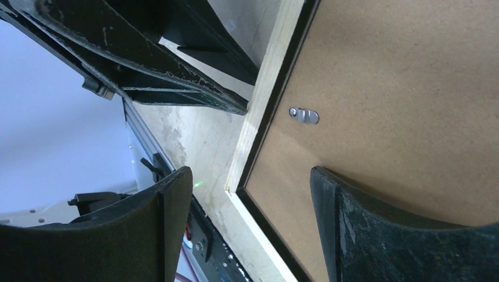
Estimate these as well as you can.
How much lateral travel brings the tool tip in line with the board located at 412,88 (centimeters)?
Estimate: 6.4cm right.
